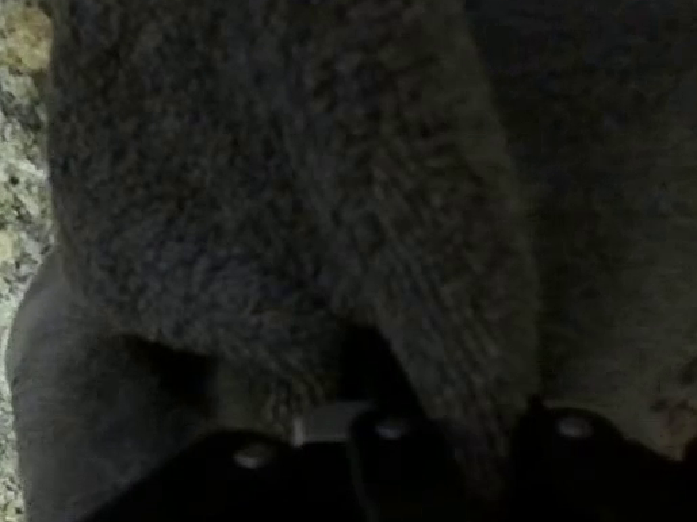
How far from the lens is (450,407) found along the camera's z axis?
0.443 ft

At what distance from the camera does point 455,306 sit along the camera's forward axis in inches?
5.37

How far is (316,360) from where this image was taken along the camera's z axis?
0.16 metres

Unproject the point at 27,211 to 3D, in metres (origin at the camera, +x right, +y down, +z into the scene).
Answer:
(-0.107, -0.016, 0.322)

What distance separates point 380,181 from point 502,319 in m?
0.03

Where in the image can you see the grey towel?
(261,107)

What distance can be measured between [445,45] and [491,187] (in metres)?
0.02

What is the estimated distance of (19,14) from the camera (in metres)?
0.29

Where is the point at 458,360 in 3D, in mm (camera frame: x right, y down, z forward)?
(15, 13, 135)

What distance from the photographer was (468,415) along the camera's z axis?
134 mm

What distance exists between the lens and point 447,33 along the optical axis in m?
0.14

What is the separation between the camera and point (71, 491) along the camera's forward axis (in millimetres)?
179

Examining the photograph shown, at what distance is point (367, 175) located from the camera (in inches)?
5.49
